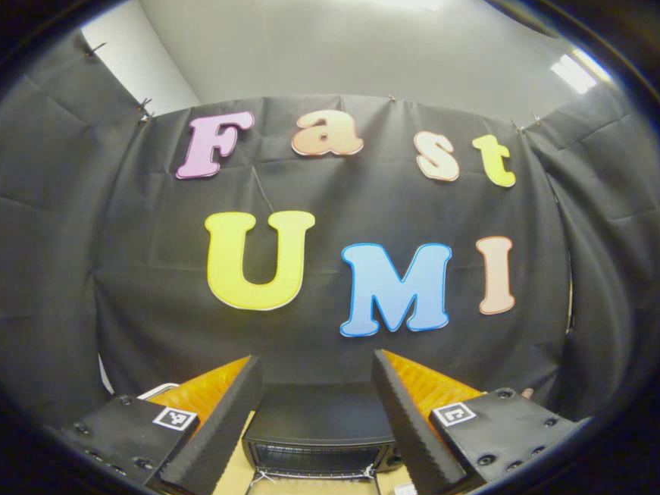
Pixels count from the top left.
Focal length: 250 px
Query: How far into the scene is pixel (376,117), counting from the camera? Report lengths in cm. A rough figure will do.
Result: 83
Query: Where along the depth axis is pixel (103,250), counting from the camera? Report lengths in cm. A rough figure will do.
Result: 62
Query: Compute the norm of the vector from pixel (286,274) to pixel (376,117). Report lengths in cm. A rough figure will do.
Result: 76
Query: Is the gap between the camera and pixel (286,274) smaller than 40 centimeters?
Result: No.
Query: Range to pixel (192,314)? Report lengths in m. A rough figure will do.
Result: 0.62
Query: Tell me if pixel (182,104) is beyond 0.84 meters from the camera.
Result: Yes.
